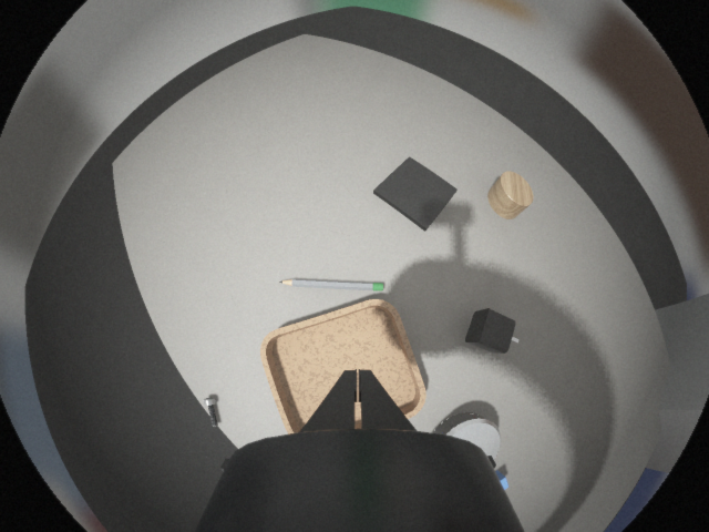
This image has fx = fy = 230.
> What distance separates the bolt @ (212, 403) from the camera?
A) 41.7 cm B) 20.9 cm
B
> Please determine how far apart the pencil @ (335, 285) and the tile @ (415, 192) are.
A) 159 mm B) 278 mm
A
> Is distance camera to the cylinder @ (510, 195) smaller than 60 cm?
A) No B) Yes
B
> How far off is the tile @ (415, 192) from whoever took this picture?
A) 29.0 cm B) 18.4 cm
A
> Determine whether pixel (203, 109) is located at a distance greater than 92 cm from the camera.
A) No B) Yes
A
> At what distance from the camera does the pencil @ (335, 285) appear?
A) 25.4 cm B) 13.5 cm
A
